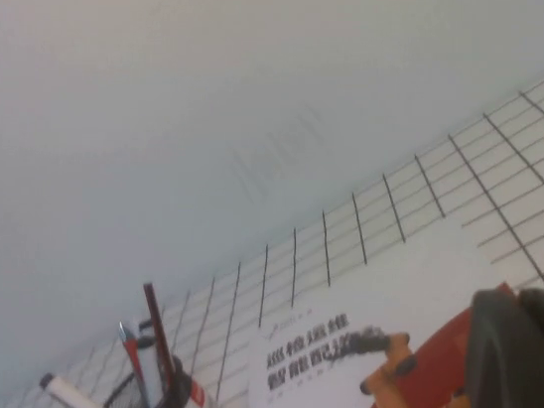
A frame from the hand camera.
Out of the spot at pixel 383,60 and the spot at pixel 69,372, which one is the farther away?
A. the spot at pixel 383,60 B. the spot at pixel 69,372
B.
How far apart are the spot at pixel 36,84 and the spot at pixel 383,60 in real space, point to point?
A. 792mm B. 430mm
B.
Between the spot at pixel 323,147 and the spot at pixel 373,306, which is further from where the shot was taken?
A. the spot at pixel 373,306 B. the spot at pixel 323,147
B.
